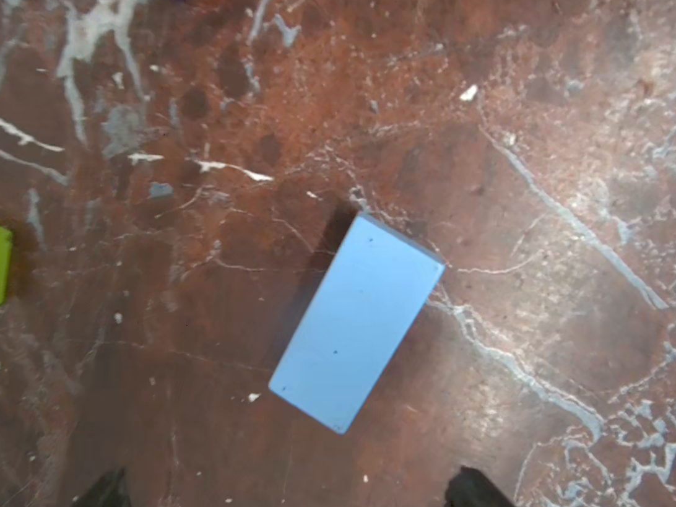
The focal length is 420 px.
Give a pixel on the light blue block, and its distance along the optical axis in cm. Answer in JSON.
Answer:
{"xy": [358, 323], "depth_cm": 12.7}

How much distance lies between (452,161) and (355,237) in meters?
0.037

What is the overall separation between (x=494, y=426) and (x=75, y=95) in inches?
7.00

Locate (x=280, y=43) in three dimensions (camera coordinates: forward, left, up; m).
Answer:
(0.128, 0.018, 0.061)

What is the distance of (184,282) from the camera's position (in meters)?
0.145

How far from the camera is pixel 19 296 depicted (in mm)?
152

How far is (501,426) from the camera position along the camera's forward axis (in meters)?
0.145

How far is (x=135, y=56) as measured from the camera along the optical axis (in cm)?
13.2

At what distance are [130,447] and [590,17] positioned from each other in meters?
0.206

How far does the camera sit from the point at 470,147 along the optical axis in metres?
0.129

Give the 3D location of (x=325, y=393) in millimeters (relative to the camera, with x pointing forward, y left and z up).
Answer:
(133, 5, -42)

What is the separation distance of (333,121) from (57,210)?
0.106m

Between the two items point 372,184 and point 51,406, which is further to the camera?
point 51,406

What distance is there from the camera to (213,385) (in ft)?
0.498

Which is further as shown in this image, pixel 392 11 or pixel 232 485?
pixel 232 485

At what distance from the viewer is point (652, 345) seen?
5.34 inches

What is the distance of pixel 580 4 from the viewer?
12.0 centimetres

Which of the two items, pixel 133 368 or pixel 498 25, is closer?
pixel 498 25
